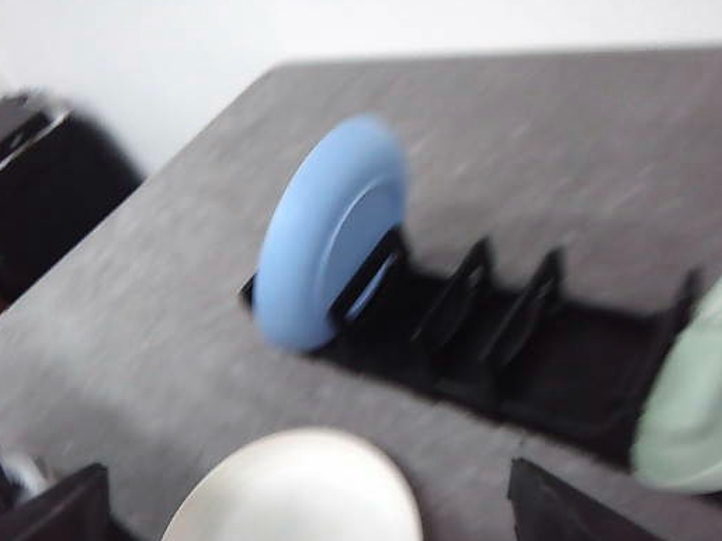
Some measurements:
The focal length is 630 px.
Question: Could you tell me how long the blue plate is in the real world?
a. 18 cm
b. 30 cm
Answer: a

